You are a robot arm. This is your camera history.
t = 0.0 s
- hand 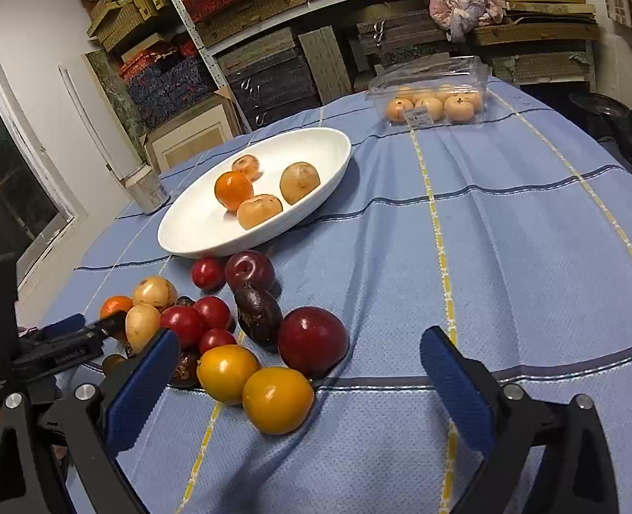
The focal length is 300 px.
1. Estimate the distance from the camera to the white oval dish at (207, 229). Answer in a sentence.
The white oval dish at (207, 229) sits about 0.349 m away.
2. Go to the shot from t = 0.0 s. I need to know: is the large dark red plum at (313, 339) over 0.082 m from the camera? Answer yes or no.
Yes.
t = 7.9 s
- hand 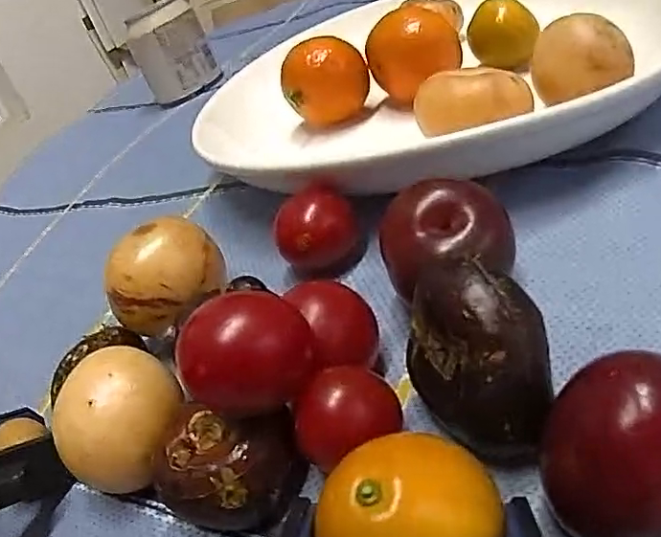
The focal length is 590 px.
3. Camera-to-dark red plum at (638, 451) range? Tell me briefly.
About 0.089 m from the camera.
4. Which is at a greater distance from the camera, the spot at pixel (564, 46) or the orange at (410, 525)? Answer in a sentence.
The spot at pixel (564, 46) is further.
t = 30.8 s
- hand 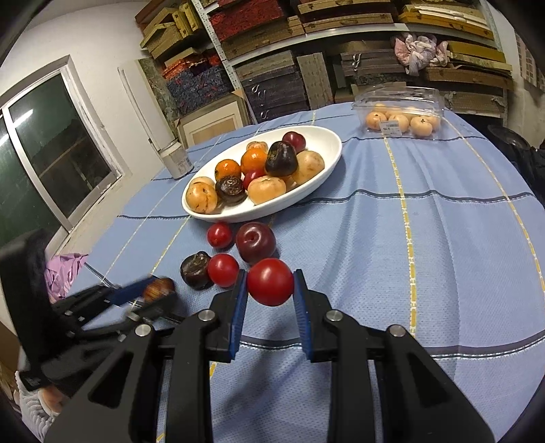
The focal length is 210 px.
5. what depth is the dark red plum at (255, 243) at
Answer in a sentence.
Its depth is about 0.186 m.
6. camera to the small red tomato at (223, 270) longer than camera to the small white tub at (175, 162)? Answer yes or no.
No.
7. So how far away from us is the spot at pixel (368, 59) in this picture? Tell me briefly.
Maybe 0.819 m.
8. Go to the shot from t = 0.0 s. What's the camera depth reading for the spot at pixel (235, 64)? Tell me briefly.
Somewhere near 1.168 m.
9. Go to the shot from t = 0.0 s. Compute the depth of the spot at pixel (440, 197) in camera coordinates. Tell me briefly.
Around 0.245 m.
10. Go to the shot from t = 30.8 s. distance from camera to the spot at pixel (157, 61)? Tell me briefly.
About 1.173 m.
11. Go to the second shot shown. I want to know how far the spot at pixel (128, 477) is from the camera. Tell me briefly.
Approximately 0.160 m.
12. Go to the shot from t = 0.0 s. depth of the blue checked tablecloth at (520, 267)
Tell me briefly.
About 0.164 m.
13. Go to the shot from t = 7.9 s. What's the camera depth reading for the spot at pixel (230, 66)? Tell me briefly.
About 0.535 m from the camera.
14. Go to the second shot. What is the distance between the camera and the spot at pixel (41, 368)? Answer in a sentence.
That's 0.253 m.
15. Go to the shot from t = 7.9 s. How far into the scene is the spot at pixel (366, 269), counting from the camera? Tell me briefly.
Approximately 0.208 m.
